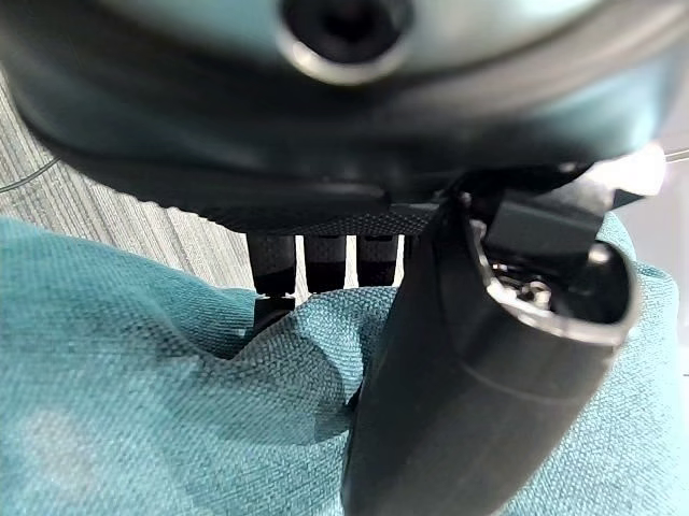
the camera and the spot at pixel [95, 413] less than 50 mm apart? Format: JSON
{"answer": false}
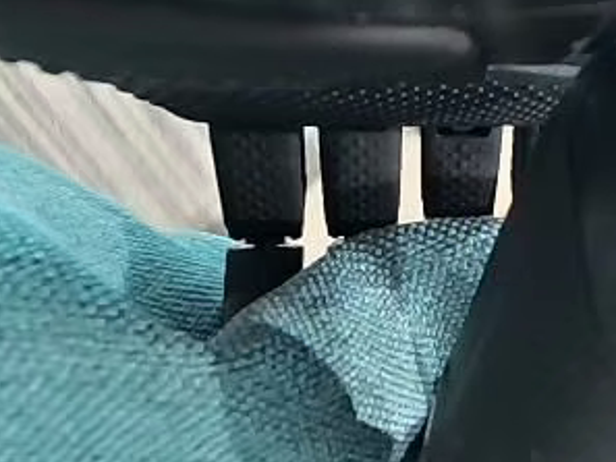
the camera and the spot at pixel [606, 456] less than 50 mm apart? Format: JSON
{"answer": false}
